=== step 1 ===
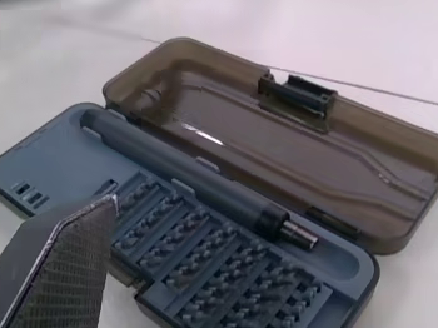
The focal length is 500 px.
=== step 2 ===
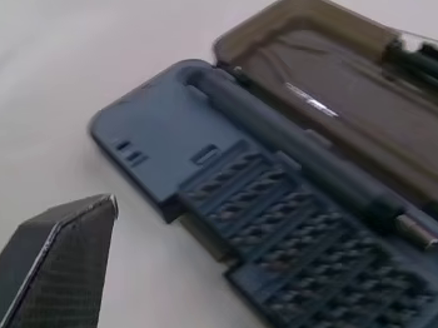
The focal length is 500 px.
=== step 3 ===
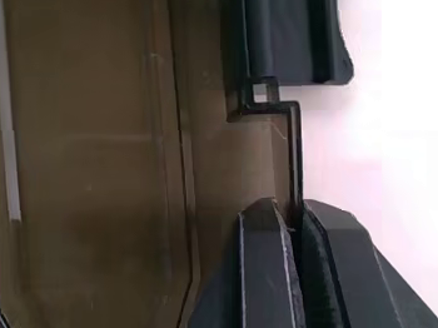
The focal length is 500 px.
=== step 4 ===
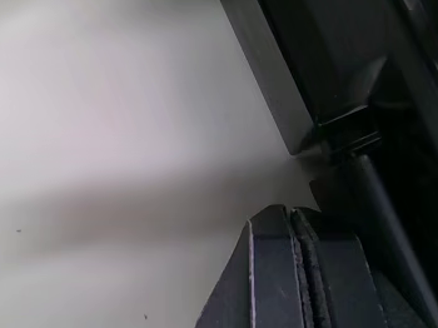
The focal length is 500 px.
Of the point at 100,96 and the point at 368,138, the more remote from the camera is the point at 100,96.
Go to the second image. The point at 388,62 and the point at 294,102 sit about 0.06 m from each other.
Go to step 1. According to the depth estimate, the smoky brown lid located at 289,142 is 0.29 m from the camera.
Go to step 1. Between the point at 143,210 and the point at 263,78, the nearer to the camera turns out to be the point at 143,210.
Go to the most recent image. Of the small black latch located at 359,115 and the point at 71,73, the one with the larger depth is the point at 71,73.
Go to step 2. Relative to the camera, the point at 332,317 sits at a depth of 0.18 m.
